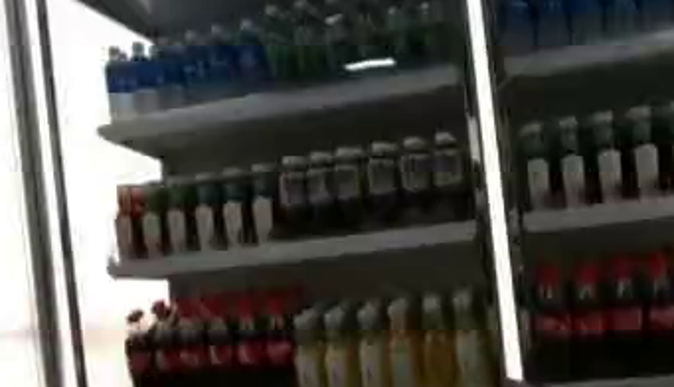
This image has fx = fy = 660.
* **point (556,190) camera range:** 139.7 cm
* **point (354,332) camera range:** 145.7 cm
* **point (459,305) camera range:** 138.5 cm
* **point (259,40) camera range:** 161.0 cm
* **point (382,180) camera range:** 147.8 cm
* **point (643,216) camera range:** 131.3 cm
